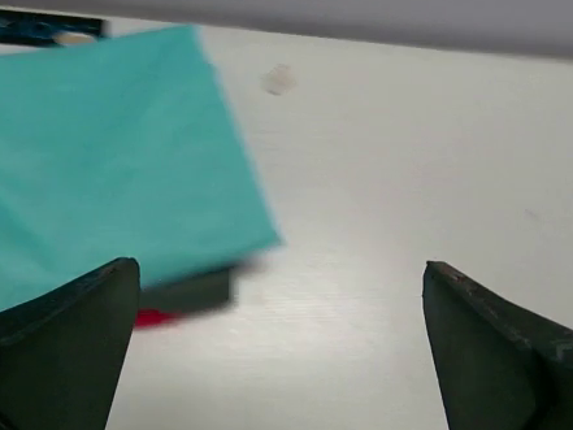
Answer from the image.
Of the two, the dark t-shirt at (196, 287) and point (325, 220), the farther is point (325, 220).
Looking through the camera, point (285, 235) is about 41.8 cm away.
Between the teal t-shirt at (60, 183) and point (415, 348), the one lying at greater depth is point (415, 348).
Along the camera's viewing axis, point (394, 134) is 46.1 cm out.
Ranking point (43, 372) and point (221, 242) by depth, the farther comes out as point (221, 242).
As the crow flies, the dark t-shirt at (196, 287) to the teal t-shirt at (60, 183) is 11.2 cm.
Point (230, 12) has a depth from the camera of 46.3 cm.
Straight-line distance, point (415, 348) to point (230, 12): 33.5 cm.
